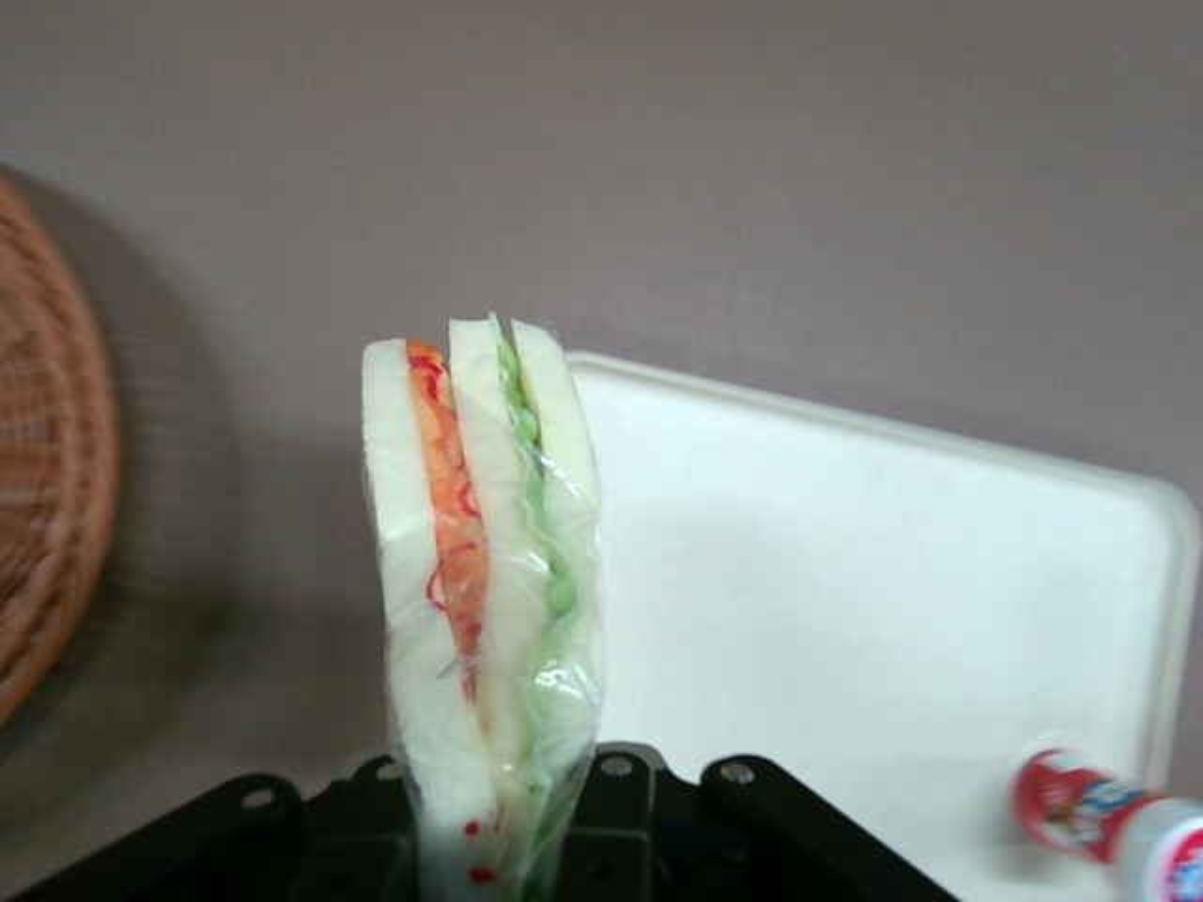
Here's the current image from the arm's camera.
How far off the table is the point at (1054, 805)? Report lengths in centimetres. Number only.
2.4
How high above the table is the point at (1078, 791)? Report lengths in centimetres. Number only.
3.2
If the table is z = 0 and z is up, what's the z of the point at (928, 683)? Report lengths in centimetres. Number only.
0.0
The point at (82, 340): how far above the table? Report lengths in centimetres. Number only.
5.1
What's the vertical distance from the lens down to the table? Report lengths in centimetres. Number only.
34.8
